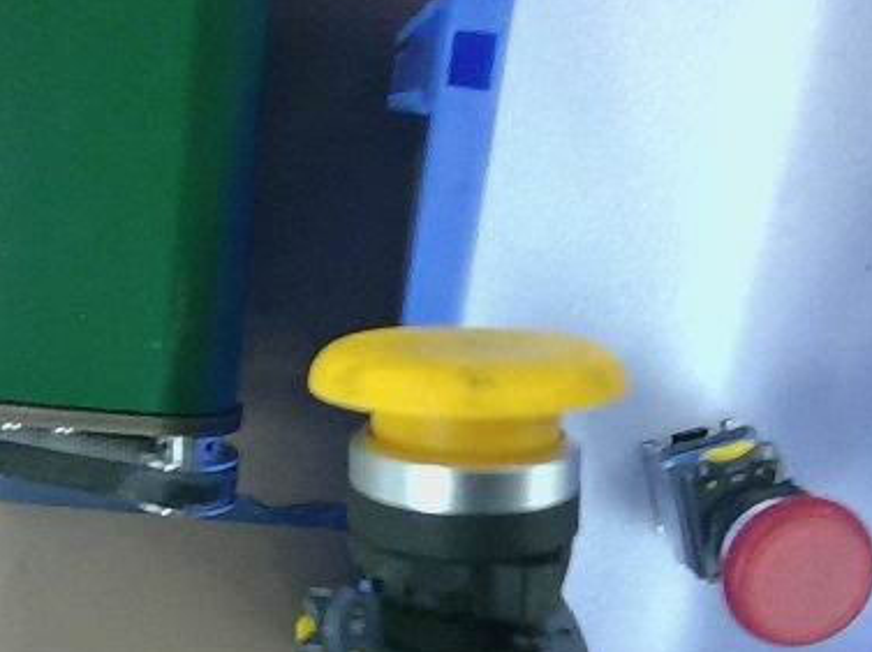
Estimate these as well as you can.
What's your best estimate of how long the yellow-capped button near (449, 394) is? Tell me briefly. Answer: The estimate for the length of the yellow-capped button near (449, 394) is 4.2 cm.
